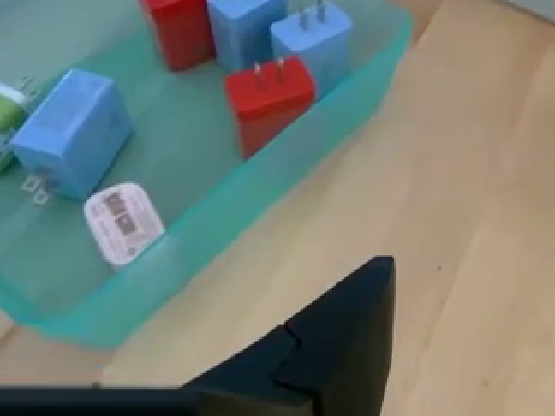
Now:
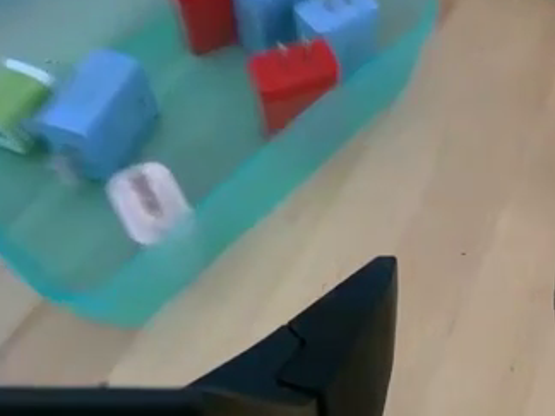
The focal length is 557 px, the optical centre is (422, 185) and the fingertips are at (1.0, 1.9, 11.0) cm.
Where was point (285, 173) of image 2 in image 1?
[261, 191]
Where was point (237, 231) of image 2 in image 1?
[214, 250]
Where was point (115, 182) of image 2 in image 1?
[90, 203]
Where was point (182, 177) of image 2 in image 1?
[157, 197]
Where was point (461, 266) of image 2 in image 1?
[437, 281]
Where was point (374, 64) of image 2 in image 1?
[349, 83]
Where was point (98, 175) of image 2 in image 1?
[73, 195]
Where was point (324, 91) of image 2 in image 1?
[301, 110]
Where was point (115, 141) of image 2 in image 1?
[90, 161]
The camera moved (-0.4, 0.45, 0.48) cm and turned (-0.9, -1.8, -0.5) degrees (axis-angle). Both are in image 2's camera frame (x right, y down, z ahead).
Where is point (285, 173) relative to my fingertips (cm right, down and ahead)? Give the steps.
Same point in image 1: (261, 191)
Lens distortion: small
Without the rotation = (261, 191) rotated by (0.9, 1.8, 0.5) degrees = (280, 181)
Shift in y = 181 − 173 = 8 px, too small to triangulate
Estimated depth ≈ 30.7 cm
Right of the camera = (x − centre x) × depth / focal length = (285 − 422) × 30.7 / 557 = -7.6 cm
Down from the camera = (y − centre y) × depth / focal length = (173 − 185) × 30.7 / 557 = -0.7 cm
From the fingertips = (right, down, depth) − fingertips = (-7.6, -0.7, 30.7) − (1.0, 1.9, 11.0) = (-8.6, -2.6, 19.7) cm
Would the fingertips close on that exact spot? no
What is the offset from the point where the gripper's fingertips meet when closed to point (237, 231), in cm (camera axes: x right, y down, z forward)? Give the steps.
Same point in image 1: (214, 250)
Lens distortion: small
Without the rotation = (214, 250) rotated by (0.9, 1.8, 0.5) degrees = (234, 239)
Shift in y = 239 − 231 = 8 px, too small to triangulate
Estimated depth ≈ 30.0 cm
Right of the camera = (x − centre x) × depth / focal length = (237 − 422) × 30.0 / 557 = -10.0 cm
Down from the camera = (y − centre y) × depth / focal length = (231 − 185) × 30.0 / 557 = 2.5 cm
From the fingertips = (right, down, depth) − fingertips = (-10.0, 2.5, 30.0) − (1.0, 1.9, 11.0) = (-11.0, 0.6, 19.0) cm
Would the fingertips close on that exact spot? no
